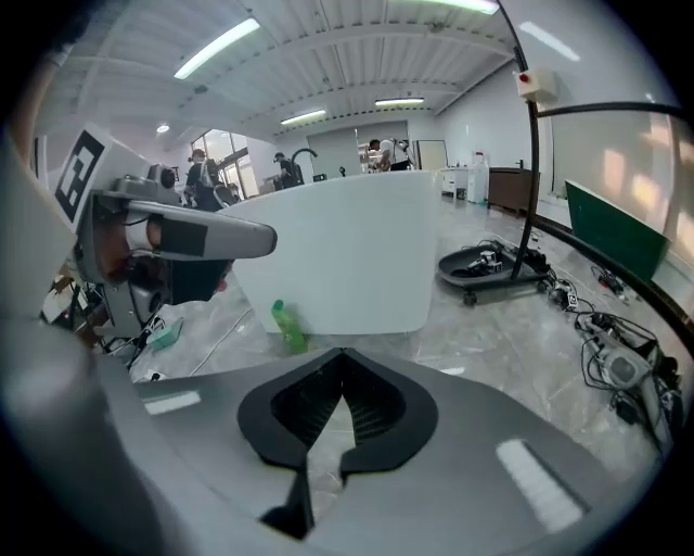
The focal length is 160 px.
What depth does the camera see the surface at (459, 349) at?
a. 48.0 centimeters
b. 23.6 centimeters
a
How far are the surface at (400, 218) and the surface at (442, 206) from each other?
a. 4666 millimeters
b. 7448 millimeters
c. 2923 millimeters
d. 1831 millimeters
c
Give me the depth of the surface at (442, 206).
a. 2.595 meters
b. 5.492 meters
a
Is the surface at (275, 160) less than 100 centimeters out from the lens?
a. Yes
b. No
b
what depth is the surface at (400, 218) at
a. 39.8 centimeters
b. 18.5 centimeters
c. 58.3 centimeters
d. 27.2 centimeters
a
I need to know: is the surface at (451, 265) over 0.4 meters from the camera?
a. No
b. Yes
b
